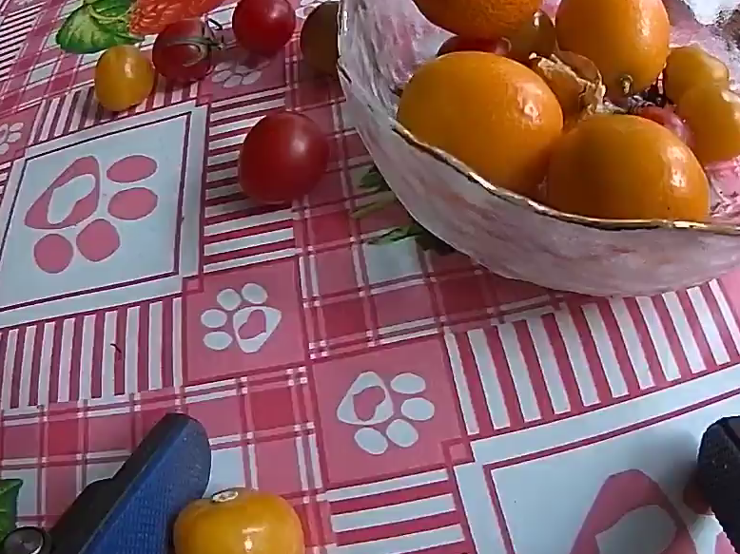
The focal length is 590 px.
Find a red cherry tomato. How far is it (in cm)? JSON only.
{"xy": [283, 157], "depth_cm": 13.6}
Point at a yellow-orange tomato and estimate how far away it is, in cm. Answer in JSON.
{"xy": [236, 539], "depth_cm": 8.6}
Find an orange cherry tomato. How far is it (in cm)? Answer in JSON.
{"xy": [125, 75], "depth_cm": 16.1}
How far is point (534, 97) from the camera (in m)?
0.123
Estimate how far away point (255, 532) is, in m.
0.088
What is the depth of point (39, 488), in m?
0.103
